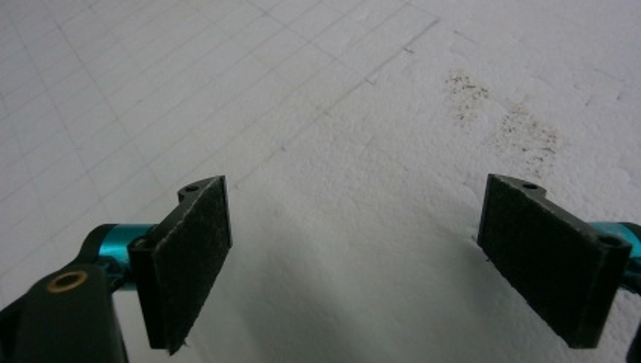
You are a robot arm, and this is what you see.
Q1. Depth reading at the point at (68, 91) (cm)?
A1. 18.2 cm

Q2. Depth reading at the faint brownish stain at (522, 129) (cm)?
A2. 11.6 cm

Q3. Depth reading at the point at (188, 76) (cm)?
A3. 16.7 cm

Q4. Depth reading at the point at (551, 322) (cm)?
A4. 6.8 cm

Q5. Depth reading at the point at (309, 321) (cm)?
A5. 10.0 cm

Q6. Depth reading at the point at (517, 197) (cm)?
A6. 7.6 cm

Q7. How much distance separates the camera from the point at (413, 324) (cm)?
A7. 9.4 cm

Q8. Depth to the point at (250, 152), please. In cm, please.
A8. 13.6 cm

